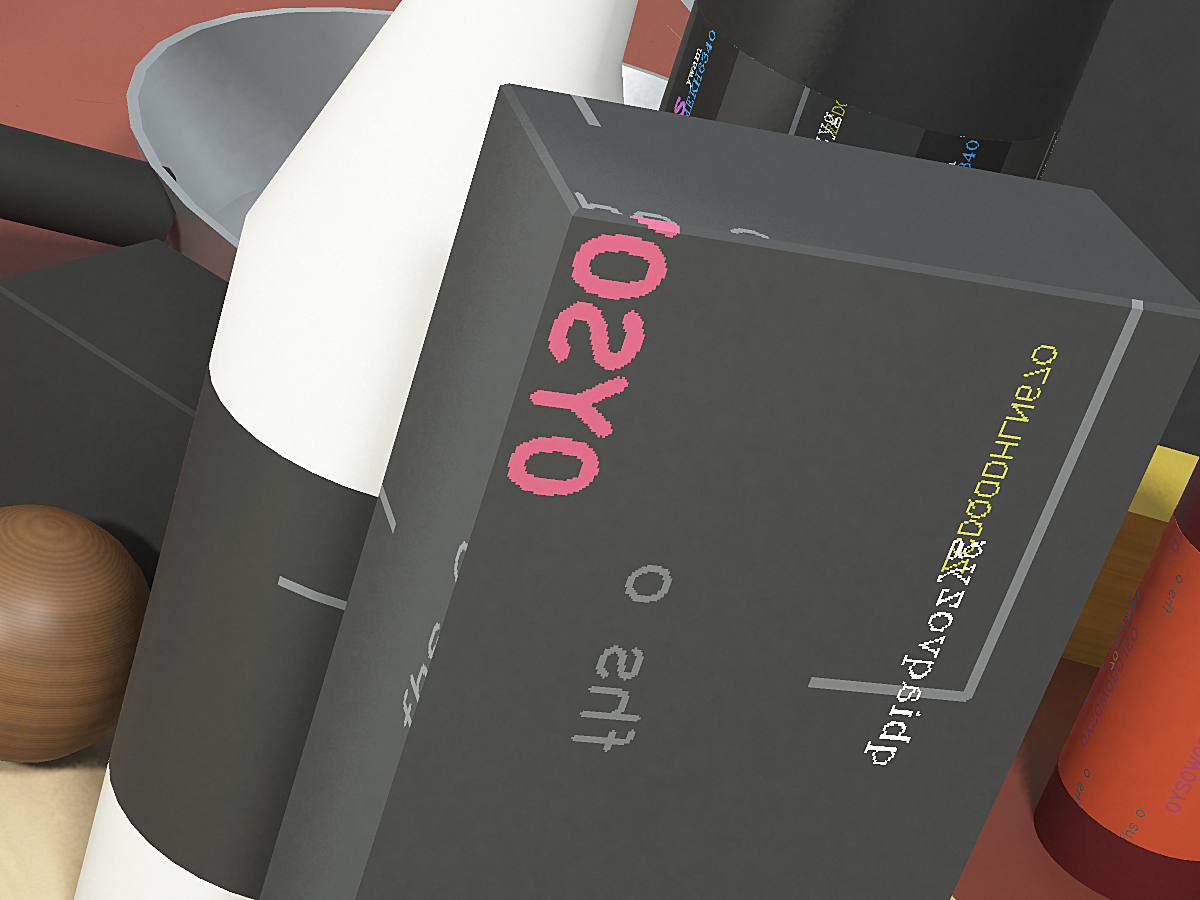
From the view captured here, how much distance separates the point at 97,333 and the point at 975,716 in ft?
0.705

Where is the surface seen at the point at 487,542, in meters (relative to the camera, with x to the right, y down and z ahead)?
(-0.013, 0.011, 0.294)

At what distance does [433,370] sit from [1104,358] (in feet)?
0.271

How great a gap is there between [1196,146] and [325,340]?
2.638 ft

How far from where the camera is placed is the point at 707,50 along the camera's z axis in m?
0.477

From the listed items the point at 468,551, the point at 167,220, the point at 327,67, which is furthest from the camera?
the point at 327,67

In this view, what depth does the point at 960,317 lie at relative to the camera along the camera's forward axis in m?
0.295

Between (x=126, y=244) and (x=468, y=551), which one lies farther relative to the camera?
(x=126, y=244)

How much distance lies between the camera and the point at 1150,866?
53.2cm

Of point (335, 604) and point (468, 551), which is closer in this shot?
point (468, 551)

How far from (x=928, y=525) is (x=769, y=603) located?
2.2cm

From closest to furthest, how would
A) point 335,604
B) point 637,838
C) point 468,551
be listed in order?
point 468,551 → point 637,838 → point 335,604

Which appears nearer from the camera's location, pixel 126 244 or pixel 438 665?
pixel 438 665

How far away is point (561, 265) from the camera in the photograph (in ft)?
0.909

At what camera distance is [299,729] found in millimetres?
375

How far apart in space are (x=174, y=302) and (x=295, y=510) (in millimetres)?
148

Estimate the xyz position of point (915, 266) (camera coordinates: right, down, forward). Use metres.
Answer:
(0.036, -0.021, 0.290)

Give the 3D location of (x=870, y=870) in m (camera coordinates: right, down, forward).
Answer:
(0.037, 0.057, 0.339)

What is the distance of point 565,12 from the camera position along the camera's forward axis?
0.339 m

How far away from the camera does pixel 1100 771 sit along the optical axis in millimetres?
532

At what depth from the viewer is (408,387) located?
0.349 metres

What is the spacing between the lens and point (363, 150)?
0.348 meters

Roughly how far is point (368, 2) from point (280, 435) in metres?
0.562
